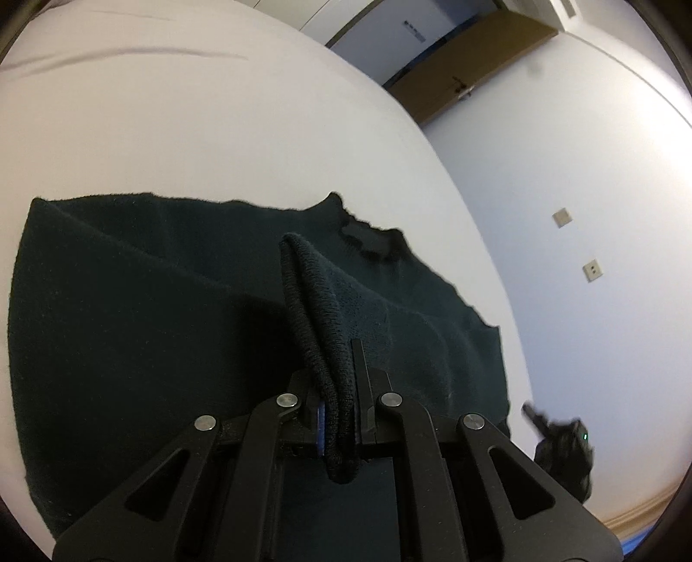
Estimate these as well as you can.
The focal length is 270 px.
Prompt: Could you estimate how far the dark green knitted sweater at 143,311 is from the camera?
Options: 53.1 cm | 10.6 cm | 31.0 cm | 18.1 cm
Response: 10.6 cm

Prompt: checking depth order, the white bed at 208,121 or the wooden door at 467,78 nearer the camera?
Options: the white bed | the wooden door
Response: the white bed

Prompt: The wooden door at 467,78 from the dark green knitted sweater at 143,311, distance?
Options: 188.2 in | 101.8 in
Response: 101.8 in

